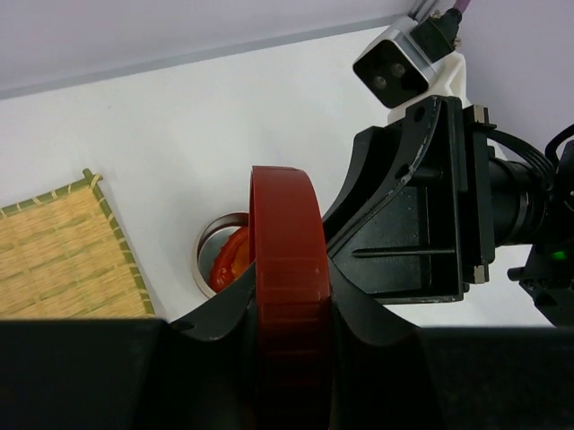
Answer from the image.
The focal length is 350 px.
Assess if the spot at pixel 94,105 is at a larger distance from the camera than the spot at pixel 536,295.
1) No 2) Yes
2) Yes
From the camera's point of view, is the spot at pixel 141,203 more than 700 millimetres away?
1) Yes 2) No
2) No
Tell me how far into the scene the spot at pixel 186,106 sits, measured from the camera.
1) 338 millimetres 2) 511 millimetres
2) 511 millimetres
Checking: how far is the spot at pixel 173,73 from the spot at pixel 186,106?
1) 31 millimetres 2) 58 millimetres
2) 58 millimetres
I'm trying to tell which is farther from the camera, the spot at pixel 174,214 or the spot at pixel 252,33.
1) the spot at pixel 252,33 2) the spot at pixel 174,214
1) the spot at pixel 252,33
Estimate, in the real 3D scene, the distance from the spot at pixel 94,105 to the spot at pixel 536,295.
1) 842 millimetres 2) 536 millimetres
2) 536 millimetres
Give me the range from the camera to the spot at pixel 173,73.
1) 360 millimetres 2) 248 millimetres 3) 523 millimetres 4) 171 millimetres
3) 523 millimetres
